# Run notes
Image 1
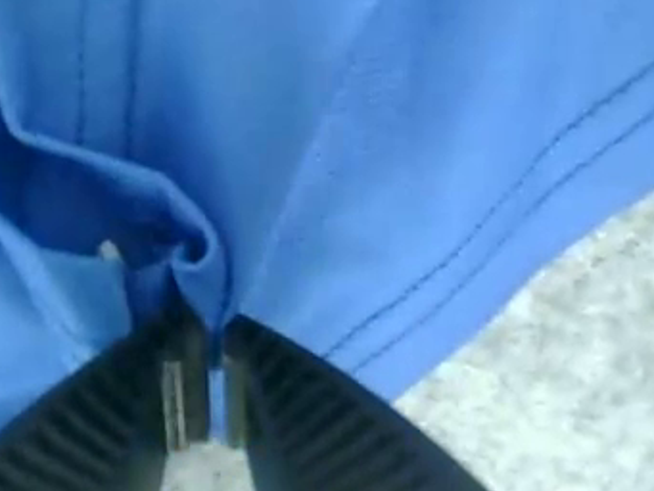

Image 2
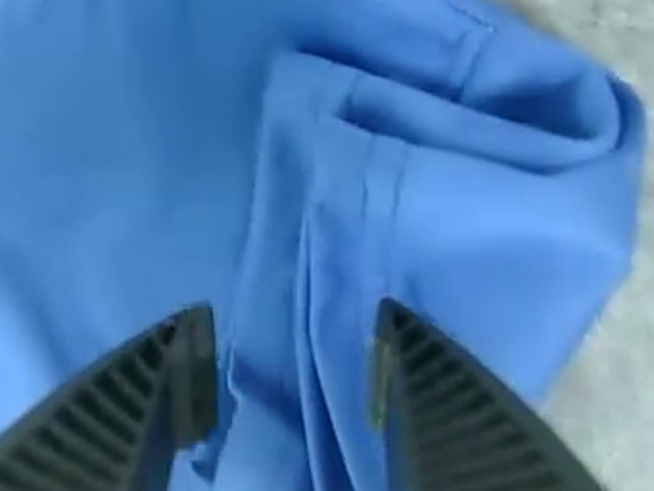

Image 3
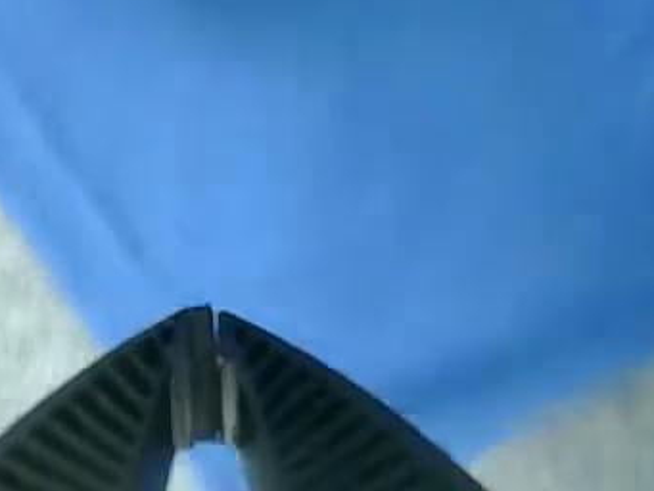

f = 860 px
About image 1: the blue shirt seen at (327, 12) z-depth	11.3 cm.
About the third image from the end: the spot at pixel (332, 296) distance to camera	13.7 cm.
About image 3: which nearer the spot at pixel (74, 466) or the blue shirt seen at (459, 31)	The spot at pixel (74, 466).
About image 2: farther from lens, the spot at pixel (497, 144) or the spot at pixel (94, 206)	The spot at pixel (94, 206).
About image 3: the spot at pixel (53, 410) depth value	10.4 cm.
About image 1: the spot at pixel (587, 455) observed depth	17.5 cm.
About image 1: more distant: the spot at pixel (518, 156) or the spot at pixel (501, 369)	The spot at pixel (501, 369).
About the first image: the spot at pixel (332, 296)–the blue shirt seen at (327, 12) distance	4.6 cm.
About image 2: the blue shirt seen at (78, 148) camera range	16.9 cm.
